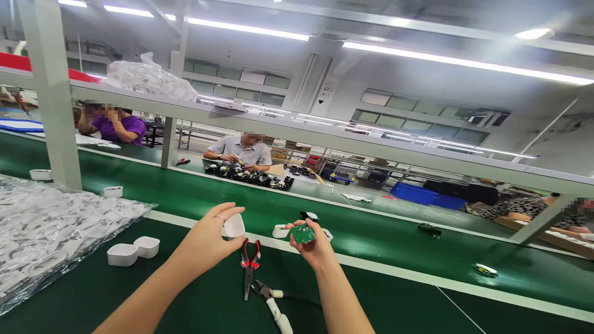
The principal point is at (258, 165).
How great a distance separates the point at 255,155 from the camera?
4.330 ft

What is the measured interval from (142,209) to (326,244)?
1.620ft

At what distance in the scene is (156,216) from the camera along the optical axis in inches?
17.92

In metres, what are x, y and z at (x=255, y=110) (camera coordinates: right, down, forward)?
(-0.077, -1.882, 4.002)

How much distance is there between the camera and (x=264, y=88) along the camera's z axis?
17.275 feet

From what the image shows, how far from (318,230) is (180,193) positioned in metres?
0.79

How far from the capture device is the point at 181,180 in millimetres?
933

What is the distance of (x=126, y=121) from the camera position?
1306 millimetres

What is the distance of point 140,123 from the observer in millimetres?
1395

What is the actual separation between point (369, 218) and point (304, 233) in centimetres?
72.4

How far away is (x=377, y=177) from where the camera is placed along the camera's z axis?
6.08m

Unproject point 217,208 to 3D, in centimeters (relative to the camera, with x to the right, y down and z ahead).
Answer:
(-6.1, 8.7, 23.2)

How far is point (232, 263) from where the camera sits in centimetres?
48.6

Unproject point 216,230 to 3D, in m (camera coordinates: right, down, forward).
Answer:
(-0.051, 0.105, 0.187)

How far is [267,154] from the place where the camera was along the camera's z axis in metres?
1.38

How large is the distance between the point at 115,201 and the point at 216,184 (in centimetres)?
49.1

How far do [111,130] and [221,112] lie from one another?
5.207 feet
